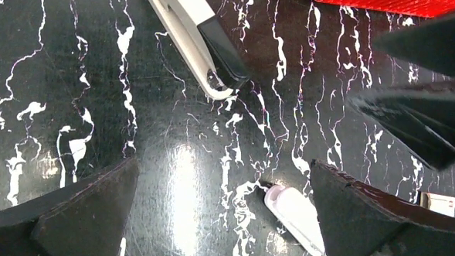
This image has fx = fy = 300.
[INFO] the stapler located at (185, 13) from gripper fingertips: 17.1 cm.
